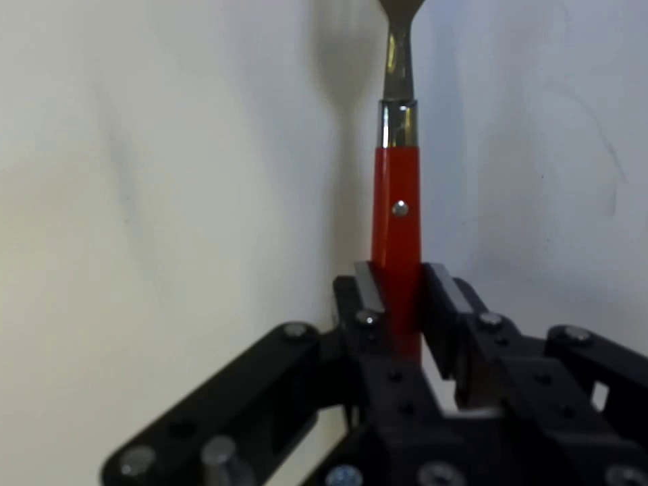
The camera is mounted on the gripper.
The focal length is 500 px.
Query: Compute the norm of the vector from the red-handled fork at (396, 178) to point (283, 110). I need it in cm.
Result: approximately 5.8 centimetres
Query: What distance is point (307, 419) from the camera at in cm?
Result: approximately 12.1 centimetres
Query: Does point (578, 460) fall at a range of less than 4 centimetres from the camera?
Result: nope
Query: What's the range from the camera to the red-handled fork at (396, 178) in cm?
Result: approximately 16.3 centimetres
